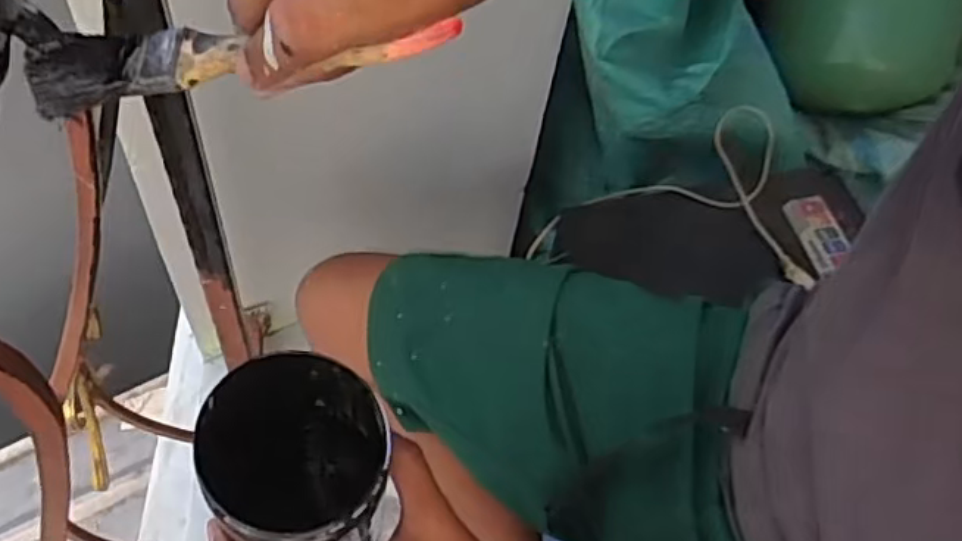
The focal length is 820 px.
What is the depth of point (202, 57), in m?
0.266
